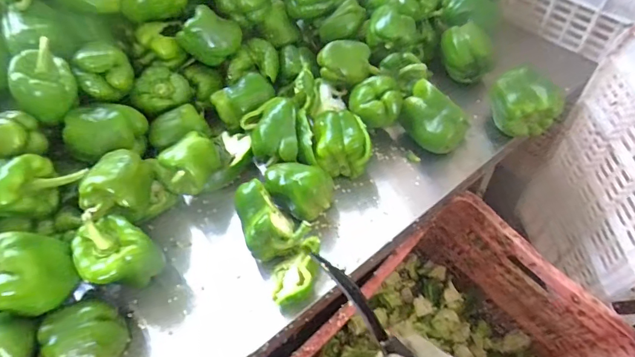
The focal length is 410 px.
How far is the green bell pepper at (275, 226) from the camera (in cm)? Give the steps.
Endpoints: (255, 178), (279, 257)
Real size ≈ 10.5 cm
Size in the image = sqrt((279 - 255)^2 + (257 - 178)^2) = 83 px
Depth = focal length * real size / size in the image = 410 * 10.5 / 83 = 51.9 cm
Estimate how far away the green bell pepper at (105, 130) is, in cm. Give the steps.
Endpoints: (62, 138), (149, 123)
Real size ≈ 11.6 cm
Size in the image = sqrt((149 - 62)^2 + (138 - 123)^2) = 88 px
Depth = focal length * real size / size in the image = 410 * 11.6 / 88 = 54.0 cm
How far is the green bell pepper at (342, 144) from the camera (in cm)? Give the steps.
Endpoints: (345, 109), (345, 177)
Real size ≈ 9.5 cm
Size in the image = 177 - 109 = 68 px
Depth = focal length * real size / size in the image = 410 * 9.5 / 68 = 57.3 cm
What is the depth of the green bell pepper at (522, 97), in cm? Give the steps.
Endpoints: (489, 101), (564, 101)
Real size ≈ 10.9 cm
Size in the image = 564 - 489 = 75 px
Depth = focal length * real size / size in the image = 410 * 10.9 / 75 = 59.6 cm
